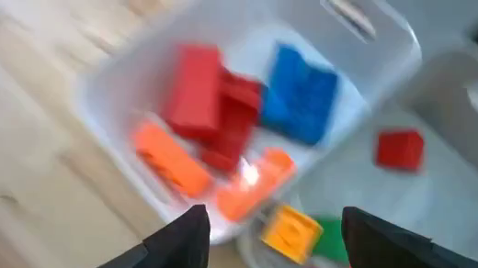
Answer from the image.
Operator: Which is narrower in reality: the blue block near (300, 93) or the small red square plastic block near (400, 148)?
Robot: The small red square plastic block.
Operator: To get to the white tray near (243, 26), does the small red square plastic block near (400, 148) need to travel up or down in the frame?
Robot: Up.
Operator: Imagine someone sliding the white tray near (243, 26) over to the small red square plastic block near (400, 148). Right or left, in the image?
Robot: Right.
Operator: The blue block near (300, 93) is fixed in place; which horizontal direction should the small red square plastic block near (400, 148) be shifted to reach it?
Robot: Left.
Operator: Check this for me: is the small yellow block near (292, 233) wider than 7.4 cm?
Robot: No.
